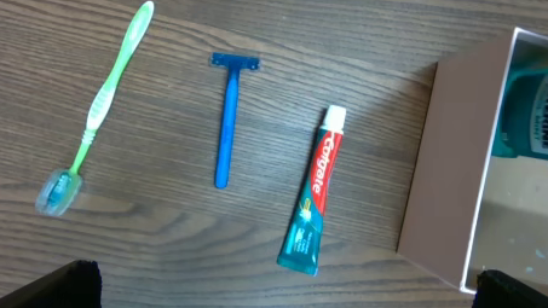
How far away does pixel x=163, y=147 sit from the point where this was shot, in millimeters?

The depth is 333 millimeters.

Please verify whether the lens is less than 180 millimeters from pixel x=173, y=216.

No

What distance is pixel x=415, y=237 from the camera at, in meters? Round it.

Looks like 0.33 meters.

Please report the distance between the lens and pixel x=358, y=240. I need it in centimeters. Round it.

Somewhere near 35 centimeters.

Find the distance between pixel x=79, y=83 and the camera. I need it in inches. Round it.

Somewhere near 13 inches.

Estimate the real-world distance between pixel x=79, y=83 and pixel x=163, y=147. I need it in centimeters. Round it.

They're about 9 centimeters apart.

